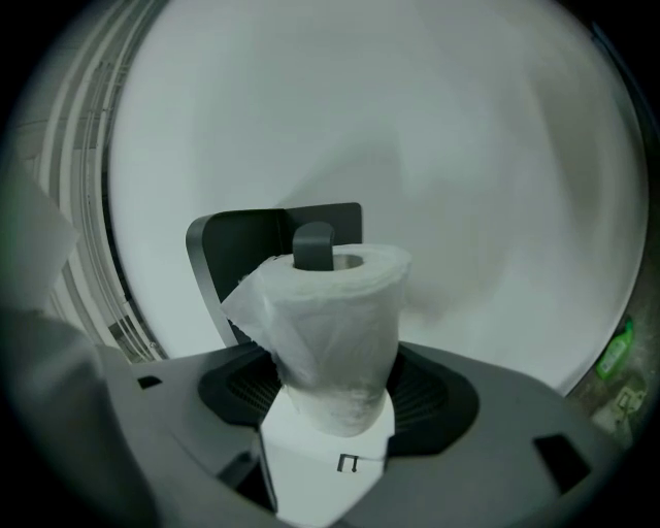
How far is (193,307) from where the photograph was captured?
30.7 centimetres

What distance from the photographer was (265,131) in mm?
165

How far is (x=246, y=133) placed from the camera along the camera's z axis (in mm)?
168

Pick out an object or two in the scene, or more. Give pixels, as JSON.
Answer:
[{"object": "new roll", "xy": [335, 320]}]

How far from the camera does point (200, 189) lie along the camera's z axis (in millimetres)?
202

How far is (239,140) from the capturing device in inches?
6.82
